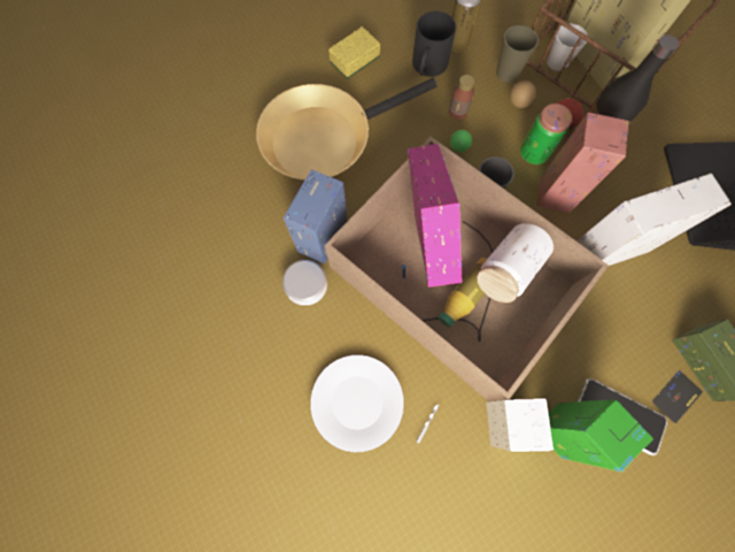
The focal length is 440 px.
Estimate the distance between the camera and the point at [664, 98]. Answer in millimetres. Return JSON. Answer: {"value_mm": 1015}
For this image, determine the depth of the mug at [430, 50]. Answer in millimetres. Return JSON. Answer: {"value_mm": 961}
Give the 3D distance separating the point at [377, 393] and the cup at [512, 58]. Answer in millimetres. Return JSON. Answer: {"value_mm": 766}
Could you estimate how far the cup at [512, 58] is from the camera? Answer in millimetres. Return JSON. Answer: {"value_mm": 953}
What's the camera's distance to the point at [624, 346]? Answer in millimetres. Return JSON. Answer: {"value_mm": 843}
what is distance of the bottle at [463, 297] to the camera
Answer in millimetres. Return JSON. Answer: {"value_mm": 819}
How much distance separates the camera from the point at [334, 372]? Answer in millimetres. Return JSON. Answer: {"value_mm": 816}
